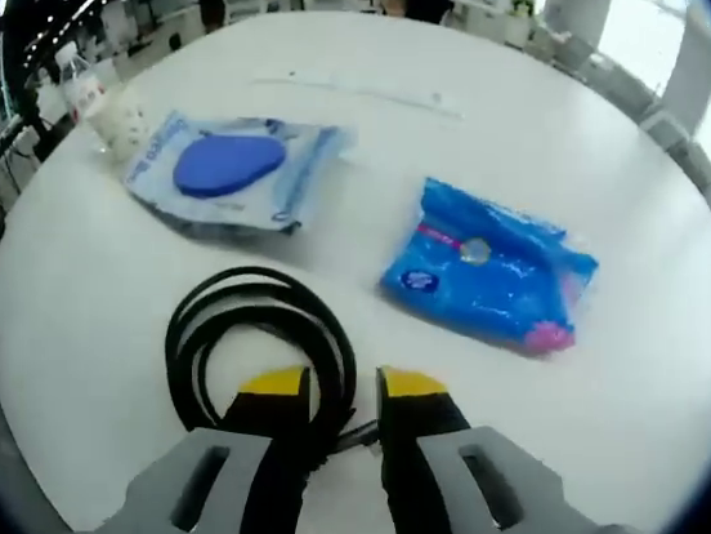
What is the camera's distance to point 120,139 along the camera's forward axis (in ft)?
0.61

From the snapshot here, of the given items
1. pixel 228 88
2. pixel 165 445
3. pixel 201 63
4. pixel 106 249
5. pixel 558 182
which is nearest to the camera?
pixel 165 445

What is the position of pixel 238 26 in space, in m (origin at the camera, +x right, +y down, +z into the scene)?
(-0.351, -0.738, 0.538)

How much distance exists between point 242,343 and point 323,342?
4.7 cm

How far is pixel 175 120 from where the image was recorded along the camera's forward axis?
0.21 metres

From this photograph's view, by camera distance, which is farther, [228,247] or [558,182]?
[558,182]

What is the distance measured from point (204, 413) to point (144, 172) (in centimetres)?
21.8

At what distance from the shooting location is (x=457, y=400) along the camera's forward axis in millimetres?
128

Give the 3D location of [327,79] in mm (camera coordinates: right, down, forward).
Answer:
(-33, -238, 288)

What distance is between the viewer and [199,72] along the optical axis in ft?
1.09

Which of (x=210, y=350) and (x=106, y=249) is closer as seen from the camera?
(x=210, y=350)

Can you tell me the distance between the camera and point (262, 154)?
7.40 inches

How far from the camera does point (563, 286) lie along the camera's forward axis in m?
0.13

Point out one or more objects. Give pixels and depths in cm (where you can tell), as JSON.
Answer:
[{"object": "cup", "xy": [119, 125]}, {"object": "coil", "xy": [253, 332], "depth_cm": 14.3}, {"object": "thin pale strip", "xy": [348, 85], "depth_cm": 27.9}, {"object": "pouch", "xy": [233, 170], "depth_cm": 17.9}]

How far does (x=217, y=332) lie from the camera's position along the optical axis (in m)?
0.14

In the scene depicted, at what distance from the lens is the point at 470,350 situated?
142 millimetres

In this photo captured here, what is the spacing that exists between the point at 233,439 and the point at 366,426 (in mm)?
76

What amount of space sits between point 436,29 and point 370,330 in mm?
798
